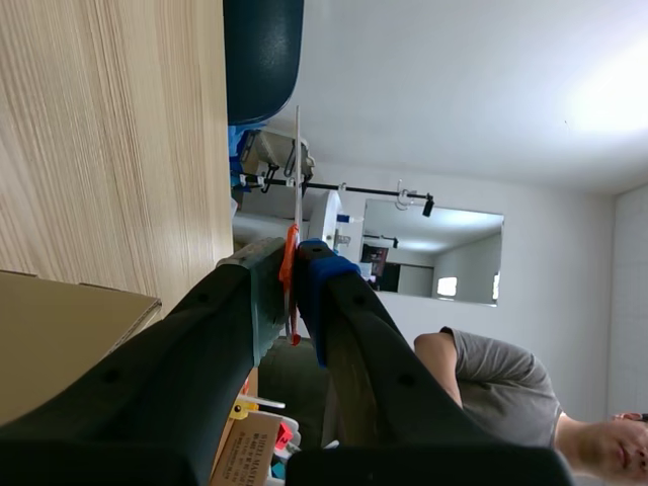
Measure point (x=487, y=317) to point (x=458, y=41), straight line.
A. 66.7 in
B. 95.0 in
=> A
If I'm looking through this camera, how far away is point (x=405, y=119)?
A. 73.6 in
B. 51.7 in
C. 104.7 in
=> A
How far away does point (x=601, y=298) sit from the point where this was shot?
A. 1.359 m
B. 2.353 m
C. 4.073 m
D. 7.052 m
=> B
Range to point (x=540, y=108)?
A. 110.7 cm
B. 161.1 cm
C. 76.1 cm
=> B
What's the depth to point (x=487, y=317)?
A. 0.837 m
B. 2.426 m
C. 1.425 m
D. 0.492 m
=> B
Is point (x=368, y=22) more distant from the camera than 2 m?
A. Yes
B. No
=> B
